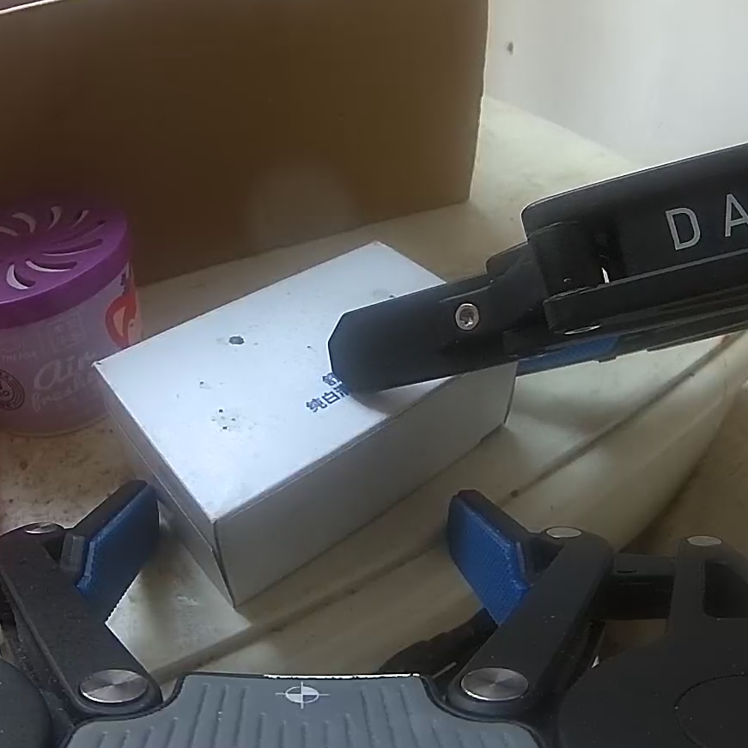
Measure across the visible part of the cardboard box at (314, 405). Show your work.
Real span ≈ 6.0 cm
Opposite edges: (243, 298), (384, 508)
Apparent span = √((384 − 243)² + (508 − 298)²) = 253 px
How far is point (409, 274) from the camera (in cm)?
16.8
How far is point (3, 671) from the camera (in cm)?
6.1
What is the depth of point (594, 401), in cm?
17.9
